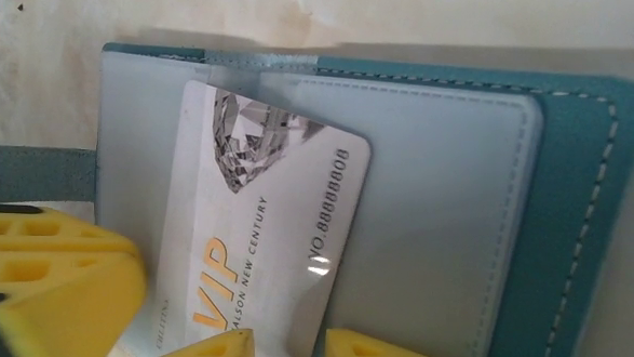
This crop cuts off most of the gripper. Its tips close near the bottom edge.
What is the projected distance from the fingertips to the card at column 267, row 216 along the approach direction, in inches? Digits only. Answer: 0.7
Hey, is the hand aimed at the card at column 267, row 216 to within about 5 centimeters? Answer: yes
